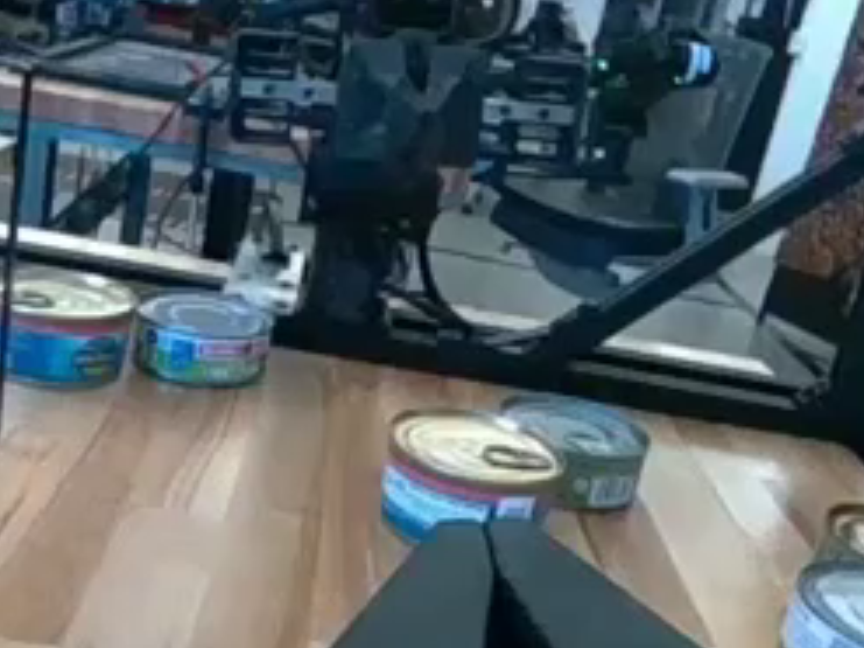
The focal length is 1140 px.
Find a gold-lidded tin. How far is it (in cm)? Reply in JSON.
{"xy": [477, 471], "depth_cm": 54.1}
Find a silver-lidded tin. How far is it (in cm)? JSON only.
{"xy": [208, 334], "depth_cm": 66.2}
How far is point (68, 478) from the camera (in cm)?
52.7
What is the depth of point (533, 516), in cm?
55.5
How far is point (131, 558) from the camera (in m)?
0.469
